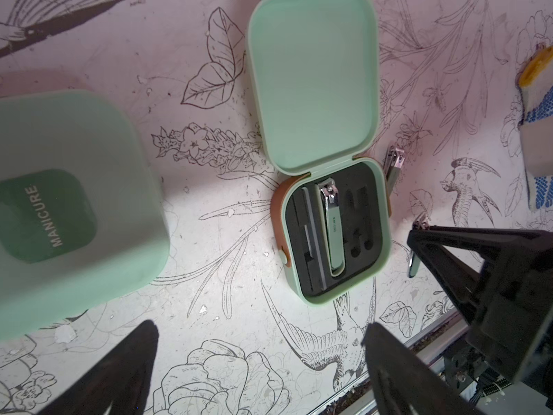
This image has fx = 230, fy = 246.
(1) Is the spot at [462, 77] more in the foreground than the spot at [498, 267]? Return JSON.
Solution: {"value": false}
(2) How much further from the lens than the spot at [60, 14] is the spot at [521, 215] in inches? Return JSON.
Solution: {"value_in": 9.9}
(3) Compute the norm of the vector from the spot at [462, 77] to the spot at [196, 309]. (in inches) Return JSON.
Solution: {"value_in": 13.9}
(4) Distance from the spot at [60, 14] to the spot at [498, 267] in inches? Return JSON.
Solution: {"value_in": 11.9}
